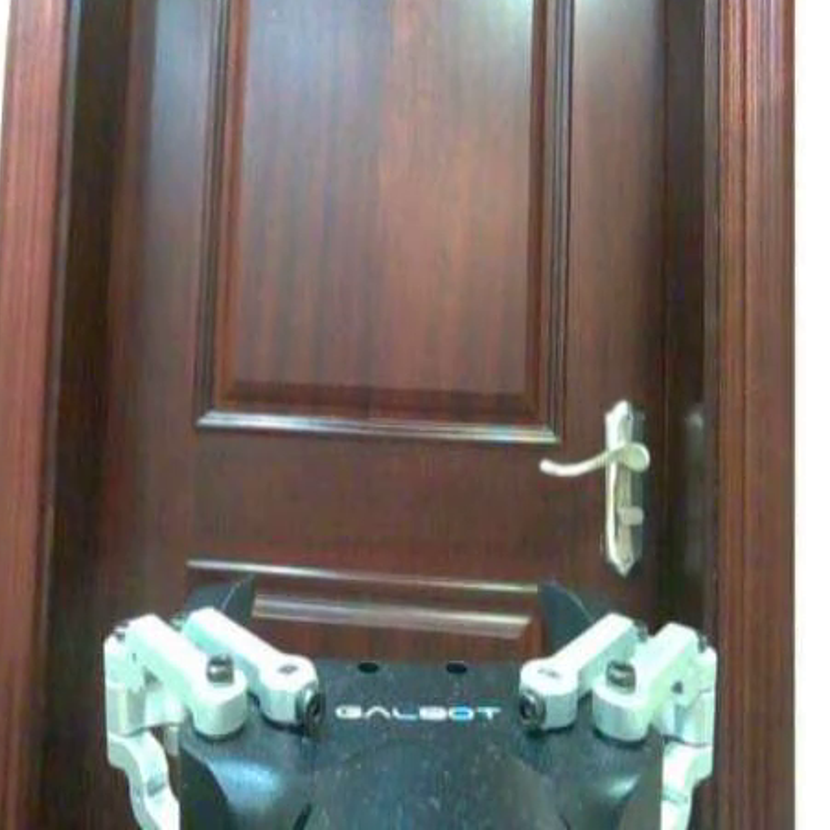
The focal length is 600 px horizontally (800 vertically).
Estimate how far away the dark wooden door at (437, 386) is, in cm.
72.6
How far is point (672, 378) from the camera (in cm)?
68.1
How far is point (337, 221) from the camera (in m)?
0.748
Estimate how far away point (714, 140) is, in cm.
62.5
